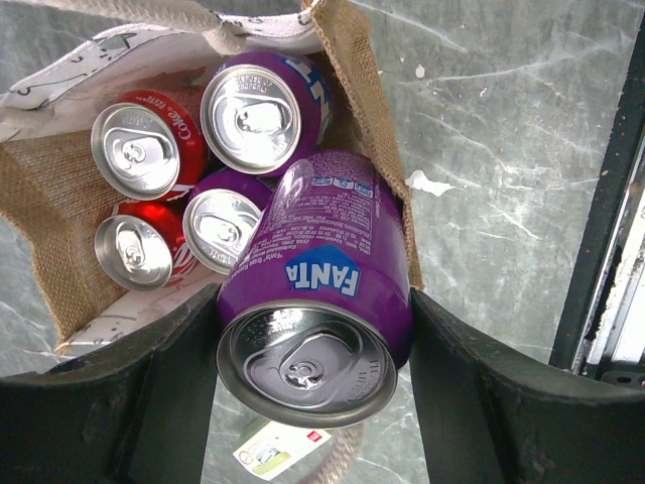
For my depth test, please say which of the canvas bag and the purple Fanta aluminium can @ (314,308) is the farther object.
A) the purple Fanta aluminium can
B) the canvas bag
B
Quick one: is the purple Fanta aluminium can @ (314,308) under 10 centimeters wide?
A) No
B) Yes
B
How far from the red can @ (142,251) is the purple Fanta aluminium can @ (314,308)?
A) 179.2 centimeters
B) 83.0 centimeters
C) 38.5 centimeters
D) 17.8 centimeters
D
